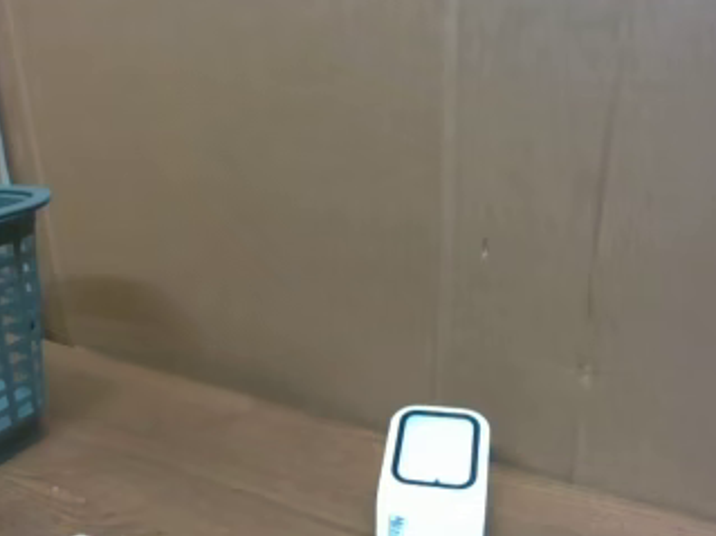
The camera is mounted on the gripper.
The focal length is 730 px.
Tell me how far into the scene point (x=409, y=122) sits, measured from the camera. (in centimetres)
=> 70
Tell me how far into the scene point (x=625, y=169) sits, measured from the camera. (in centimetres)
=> 61
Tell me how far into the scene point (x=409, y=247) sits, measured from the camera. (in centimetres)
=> 74
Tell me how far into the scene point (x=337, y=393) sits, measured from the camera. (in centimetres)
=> 84
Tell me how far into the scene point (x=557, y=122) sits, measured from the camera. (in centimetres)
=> 63
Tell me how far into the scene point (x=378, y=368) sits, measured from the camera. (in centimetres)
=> 80
